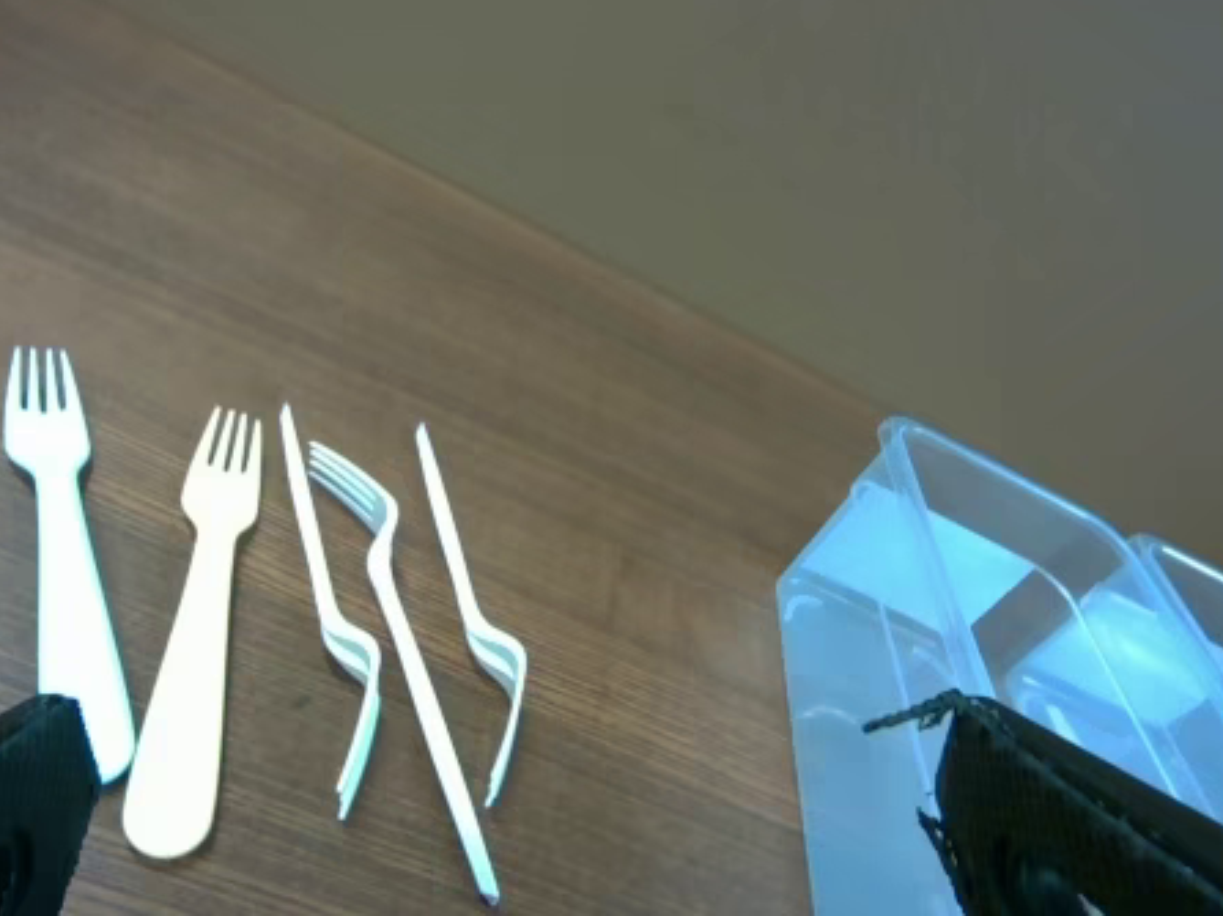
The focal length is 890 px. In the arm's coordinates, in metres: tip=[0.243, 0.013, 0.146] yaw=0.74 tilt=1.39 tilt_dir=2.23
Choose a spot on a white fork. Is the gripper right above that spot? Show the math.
White fork: pixel (45, 437)
Where the gripper would land: below the image
Gap right in the image ≈ -0.101 m
Gap up in the image ≈ 0.176 m
Image right, in the arm's axes = (cos(yaw), sin(yaw)) = (cos(0.74), sin(0.74)) = (0.738, 0.674)
Image up, in the arm's axes = (-sin(yaw), cos(yaw)) = (-0.674, 0.738)
Move = gap right × image right + gap up × image up = -0.101 × (0.738, 0.674) + 0.176 × (-0.674, 0.738) = (-0.193, 0.062) m
New position = tip + move = (0.243, 0.013) + (-0.193, 0.062) = (0.050, 0.075) m
Length of the move = √((-0.193)² + 0.062²) = 0.203 m
Lined up (within 0.02 m)? 0.203 ≥ 0.02, so no
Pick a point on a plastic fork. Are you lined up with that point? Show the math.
Plastic fork: pixel (338, 475)
Where the gripper would land: below the image
Gap right in the image ≈ -0.003 m
Gap up in the image ≈ 0.207 m
Image right, in the arm's axes = (cos(yaw), sin(yaw)) = (cos(0.74), sin(0.74)) = (0.738, 0.674)
Image up, in the arm's axes = (-sin(yaw), cos(yaw)) = (-0.674, 0.738)
Move = gap right × image right + gap up × image up = -0.003 × (0.738, 0.674) + 0.207 × (-0.674, 0.738) = (-0.142, 0.151) m
New position = tip + move = (0.243, 0.013) + (-0.142, 0.151) = (0.101, 0.164) m
Length of the move = √((-0.142)² + 0.151²) = 0.207 m
Lined up (within 0.02 m)? 0.207 ≥ 0.02, so no
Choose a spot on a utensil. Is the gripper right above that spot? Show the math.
Utensil: pixel (174, 782)
Where the gripper would land: below the image
Gap right in the image ≈ -0.025 m
Gap up in the image ≈ 0.073 m
Image right, in the arm's axes = (cos(yaw), sin(yaw)) = (cos(0.74), sin(0.74)) = (0.738, 0.674)
Image up, in the arm's axes = (-sin(yaw), cos(yaw)) = (-0.674, 0.738)
Move = gap right × image right + gap up × image up = -0.025 × (0.738, 0.674) + 0.073 × (-0.674, 0.738) = (-0.068, 0.037) m
New position = tip + move = (0.243, 0.013) + (-0.068, 0.037) = (0.175, 0.050) m
Length of the move = √((-0.068)² + 0.037²) = 0.077 m
Lined up (within 0.02 m)? 0.077 ≥ 0.02, so no
